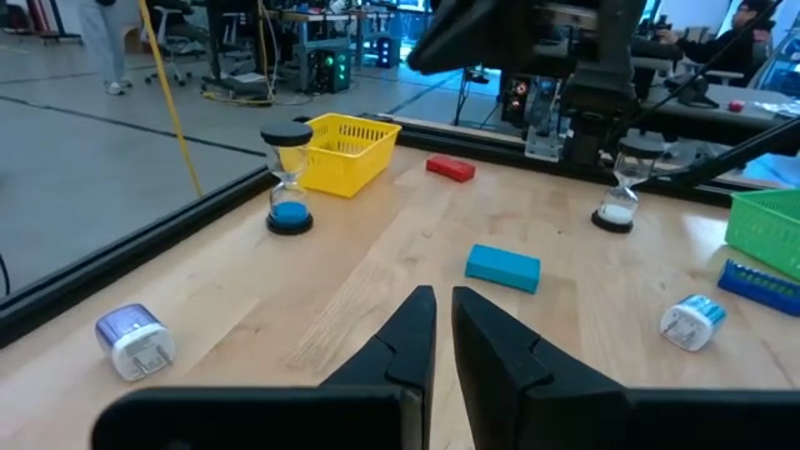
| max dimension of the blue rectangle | 2.4 in. |
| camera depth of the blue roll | 11.4 in. |
